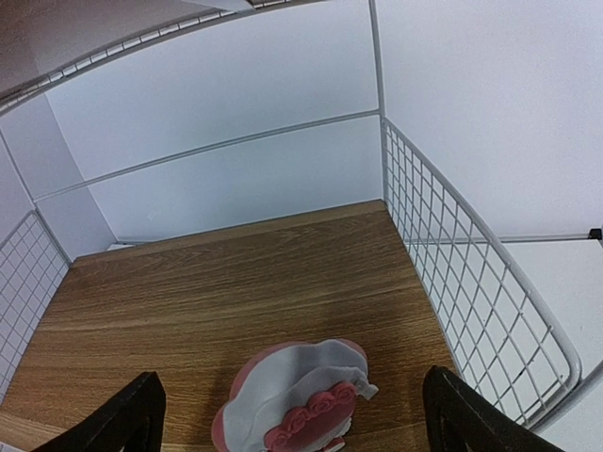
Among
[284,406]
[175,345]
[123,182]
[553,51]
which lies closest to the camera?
[284,406]

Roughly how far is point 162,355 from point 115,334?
0.045m

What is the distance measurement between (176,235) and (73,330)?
1.760ft

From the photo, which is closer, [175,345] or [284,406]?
[284,406]

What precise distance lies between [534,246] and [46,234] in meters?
0.712

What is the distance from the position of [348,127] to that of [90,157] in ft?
1.843

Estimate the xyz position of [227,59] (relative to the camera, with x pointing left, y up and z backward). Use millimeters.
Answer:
(106, 262, -455)

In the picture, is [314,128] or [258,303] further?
[314,128]

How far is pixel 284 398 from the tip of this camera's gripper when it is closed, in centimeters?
1.4

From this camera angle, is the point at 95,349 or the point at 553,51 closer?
the point at 95,349

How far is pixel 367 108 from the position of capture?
46.0 centimetres

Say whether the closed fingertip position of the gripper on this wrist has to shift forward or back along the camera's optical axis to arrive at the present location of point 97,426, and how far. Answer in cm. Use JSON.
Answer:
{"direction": "back", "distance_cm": 3.5}

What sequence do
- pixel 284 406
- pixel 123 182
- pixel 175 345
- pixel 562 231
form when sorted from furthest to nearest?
pixel 123 182 > pixel 562 231 > pixel 175 345 > pixel 284 406

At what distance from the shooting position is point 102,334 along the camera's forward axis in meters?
0.183

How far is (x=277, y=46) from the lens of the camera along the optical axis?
0.432m

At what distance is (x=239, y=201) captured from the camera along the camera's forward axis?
2.016ft

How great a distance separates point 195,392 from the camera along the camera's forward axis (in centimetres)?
14.3

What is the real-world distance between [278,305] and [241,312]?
22mm

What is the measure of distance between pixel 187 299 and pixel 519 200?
56.2cm

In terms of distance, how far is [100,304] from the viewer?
0.208 metres

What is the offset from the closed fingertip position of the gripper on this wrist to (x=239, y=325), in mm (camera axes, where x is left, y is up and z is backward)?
(30, -3, -81)

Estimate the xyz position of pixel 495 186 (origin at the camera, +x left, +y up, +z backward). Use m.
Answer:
(-0.344, 0.068, -0.482)

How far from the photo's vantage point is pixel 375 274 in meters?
0.186

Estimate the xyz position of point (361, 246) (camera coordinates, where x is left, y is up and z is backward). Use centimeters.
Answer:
(-4.3, -1.3, -20.8)

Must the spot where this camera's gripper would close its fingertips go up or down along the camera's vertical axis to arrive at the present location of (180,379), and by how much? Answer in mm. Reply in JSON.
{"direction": "down", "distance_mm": 28}

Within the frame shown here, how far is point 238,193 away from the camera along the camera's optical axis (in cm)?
60.3

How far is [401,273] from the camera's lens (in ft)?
0.597
